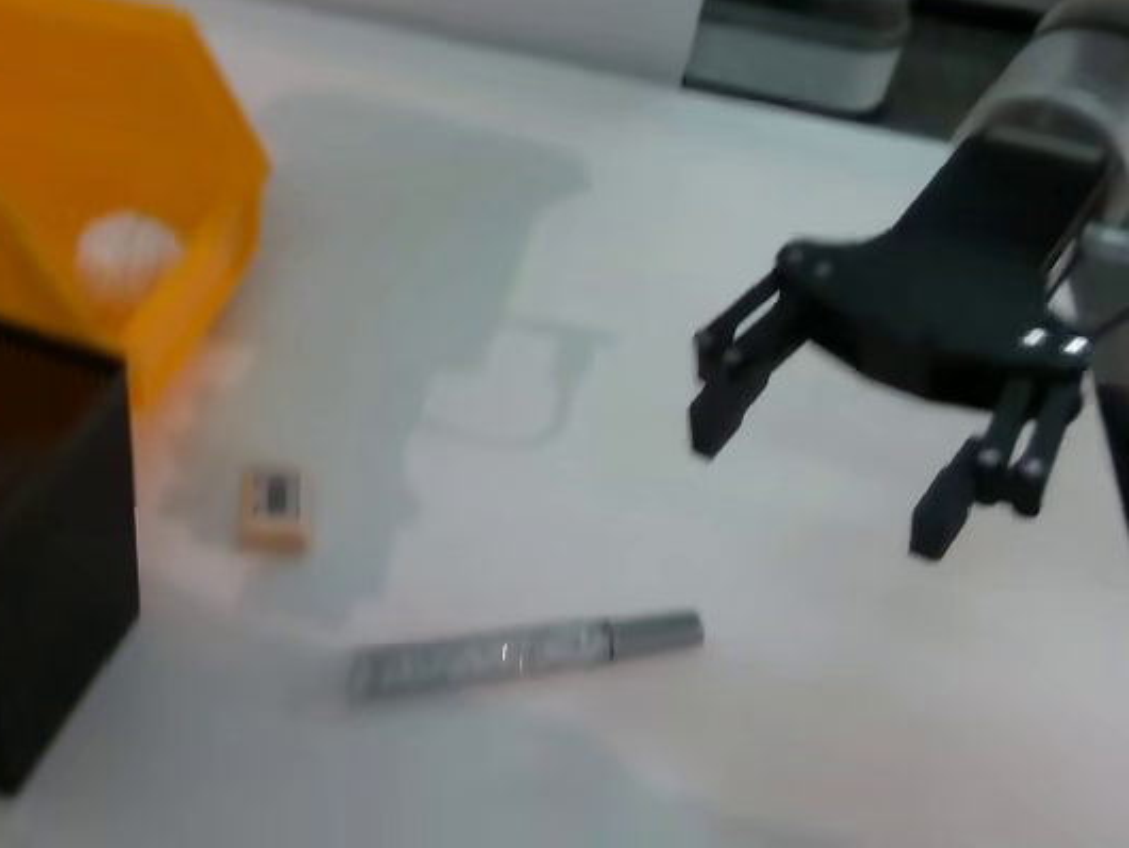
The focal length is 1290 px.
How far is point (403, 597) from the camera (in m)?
0.43
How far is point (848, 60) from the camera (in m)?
2.40
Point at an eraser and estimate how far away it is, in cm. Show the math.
Position in the image: (273, 516)
Edge pixels: (274, 469), (274, 552)
Apparent size = 552 - 469 = 83 px
Actual size ≈ 3.0 cm
Depth = focal length · actual size / apparent size = 1290 · 3.0 / 83 = 46.6 cm
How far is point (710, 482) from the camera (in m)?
0.49
